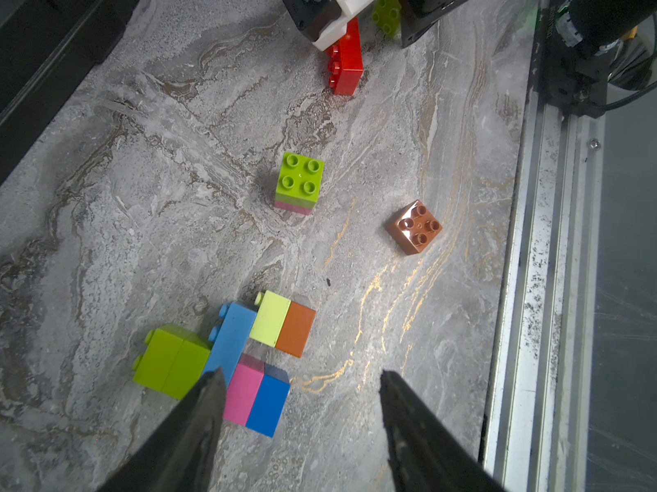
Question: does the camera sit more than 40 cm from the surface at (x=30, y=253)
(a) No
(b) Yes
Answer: (a) No

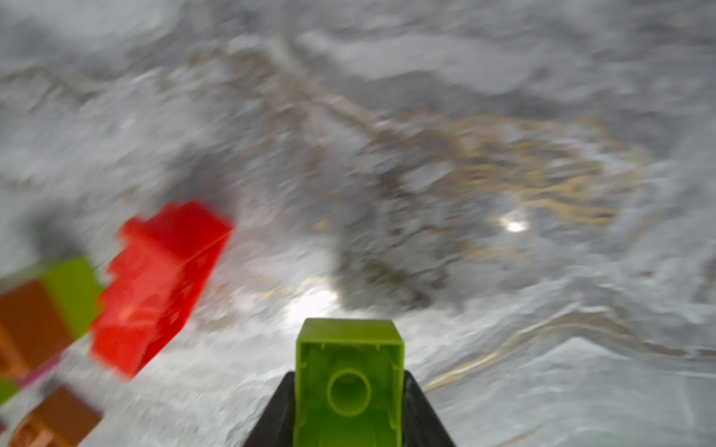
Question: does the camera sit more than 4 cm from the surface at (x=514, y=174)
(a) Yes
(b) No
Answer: (a) Yes

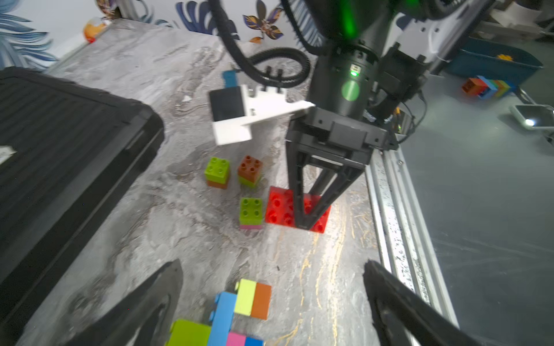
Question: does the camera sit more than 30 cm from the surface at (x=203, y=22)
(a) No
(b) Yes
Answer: (b) Yes

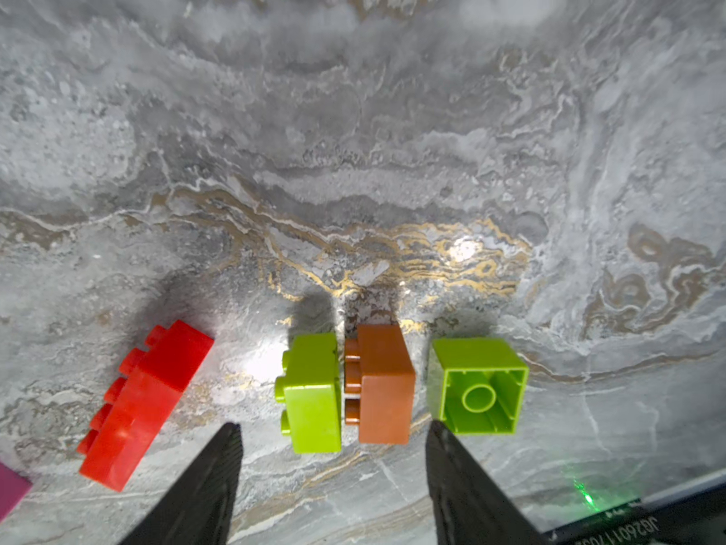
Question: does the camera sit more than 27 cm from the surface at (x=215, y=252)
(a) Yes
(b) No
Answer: (b) No

